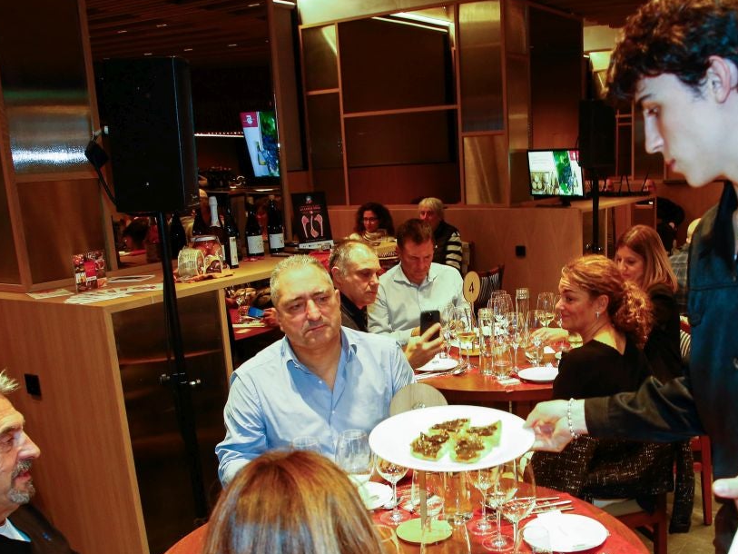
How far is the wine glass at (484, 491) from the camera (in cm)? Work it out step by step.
Endpoints: (484, 468), (484, 537)
Physical size ≈ 18.1 cm
Apparent size = 537 − 468 = 69 px
Focal length ≈ 780 px
Depth = focal length × physical size ÷ apparent size = 780 × 18.1 ÷ 69 = 204.6 cm
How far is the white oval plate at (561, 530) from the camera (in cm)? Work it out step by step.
Endpoints: (524, 527), (608, 537)
Physical size ≈ 21.6 cm
Apparent size = √((608 − 524)² + (537 − 527)²) = 85 px
Depth = focal length × physical size ÷ apparent size = 780 × 21.6 ÷ 85 = 198.2 cm
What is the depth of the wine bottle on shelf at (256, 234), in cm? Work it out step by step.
Endpoints: (256, 207), (257, 256)
Physical size ≈ 32.5 cm
Apparent size = √((257 − 256)² + (256 − 207)²) = 49 px
Depth = focal length × physical size ÷ apparent size = 780 × 32.5 ÷ 49 = 517.3 cm
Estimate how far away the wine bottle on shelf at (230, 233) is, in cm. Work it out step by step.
Endpoints: (227, 208), (234, 268)
Physical size ≈ 36.5 cm
Apparent size = √((234 − 227)² + (268 − 208)²) = 60 px
Depth = focal length × physical size ÷ apparent size = 780 × 36.5 ÷ 60 = 474.5 cm
